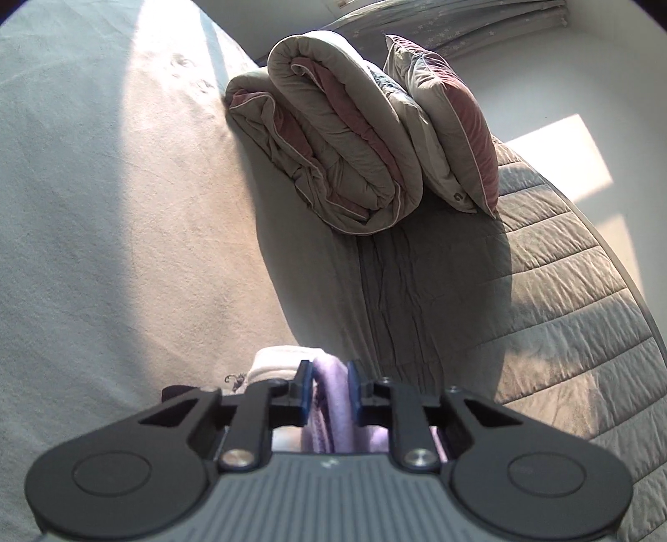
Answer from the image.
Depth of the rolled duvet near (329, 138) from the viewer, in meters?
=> 0.596 m
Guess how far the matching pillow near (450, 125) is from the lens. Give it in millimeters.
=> 574 mm
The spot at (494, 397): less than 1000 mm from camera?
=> yes
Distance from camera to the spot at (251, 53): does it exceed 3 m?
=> no
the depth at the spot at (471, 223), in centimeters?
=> 77.0 cm
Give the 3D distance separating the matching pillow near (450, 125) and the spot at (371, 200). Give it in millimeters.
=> 257 mm
